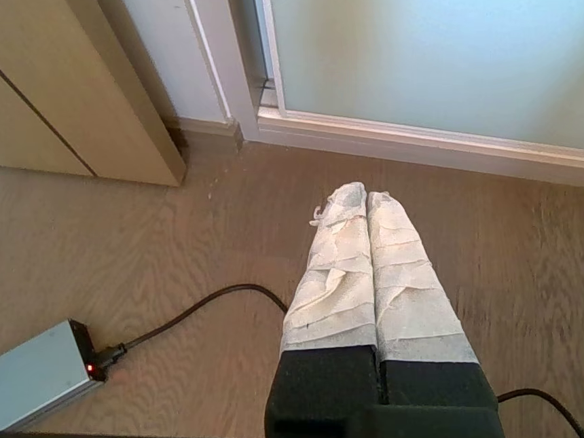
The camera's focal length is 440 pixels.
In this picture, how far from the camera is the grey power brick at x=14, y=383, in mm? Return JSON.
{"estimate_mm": 652}
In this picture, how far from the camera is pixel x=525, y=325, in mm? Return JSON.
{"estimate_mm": 683}
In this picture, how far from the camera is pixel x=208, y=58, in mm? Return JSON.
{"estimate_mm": 666}
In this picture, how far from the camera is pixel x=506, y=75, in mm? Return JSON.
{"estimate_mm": 608}
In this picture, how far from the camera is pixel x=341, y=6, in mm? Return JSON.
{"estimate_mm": 565}
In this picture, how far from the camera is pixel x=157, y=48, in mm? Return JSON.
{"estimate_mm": 656}
